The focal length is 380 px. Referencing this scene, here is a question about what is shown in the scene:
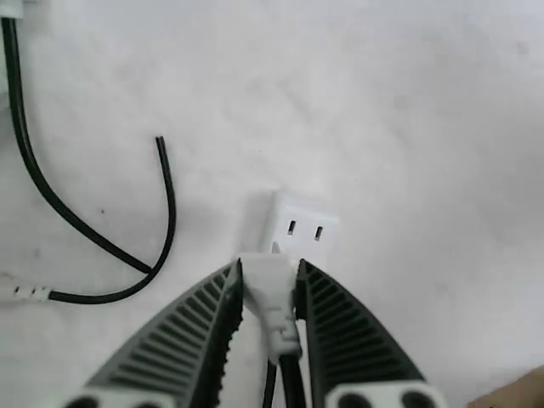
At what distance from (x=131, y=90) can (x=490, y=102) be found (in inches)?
6.26

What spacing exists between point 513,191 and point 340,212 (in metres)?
0.08

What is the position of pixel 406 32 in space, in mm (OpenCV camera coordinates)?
(56, -72, 162)

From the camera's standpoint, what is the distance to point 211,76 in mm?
169

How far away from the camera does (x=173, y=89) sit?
0.17 meters

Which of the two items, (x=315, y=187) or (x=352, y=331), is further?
(x=315, y=187)

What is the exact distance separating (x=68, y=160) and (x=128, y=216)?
0.04 meters

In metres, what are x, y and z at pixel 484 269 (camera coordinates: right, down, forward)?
(0.106, 0.033, 0.193)

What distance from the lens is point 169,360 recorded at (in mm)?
86

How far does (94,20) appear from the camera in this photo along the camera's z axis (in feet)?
0.54

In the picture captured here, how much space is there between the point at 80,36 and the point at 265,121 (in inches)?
3.44

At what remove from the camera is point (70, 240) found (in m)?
0.19

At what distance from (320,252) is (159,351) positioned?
0.314 ft

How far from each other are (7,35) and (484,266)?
242 mm

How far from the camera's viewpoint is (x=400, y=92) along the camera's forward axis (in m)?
0.17

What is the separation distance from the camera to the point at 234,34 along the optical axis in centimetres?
16.4

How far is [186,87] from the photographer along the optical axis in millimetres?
171

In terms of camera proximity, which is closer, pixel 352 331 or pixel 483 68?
pixel 352 331

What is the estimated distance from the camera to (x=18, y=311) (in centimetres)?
20.7

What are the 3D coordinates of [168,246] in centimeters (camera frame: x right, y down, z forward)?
(-5.2, 2.1, 19.0)
